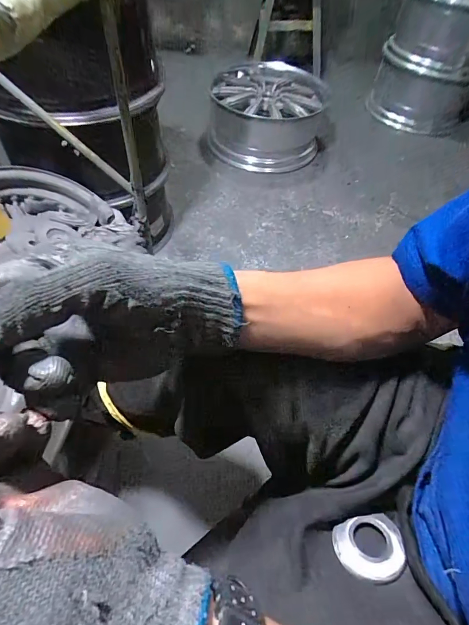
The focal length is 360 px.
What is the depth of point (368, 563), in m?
0.35
